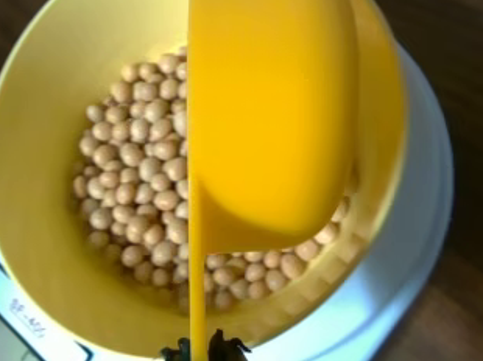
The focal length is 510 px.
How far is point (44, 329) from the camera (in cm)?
20.6
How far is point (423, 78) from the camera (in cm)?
16.6
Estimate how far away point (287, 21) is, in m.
0.09
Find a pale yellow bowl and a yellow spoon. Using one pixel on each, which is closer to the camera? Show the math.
Pale yellow bowl: at (109, 22), depth ≈ 16.3 cm
Yellow spoon: at (273, 31), depth ≈ 9.1 cm
Depths: 9.1 < 16.3
Answer: yellow spoon
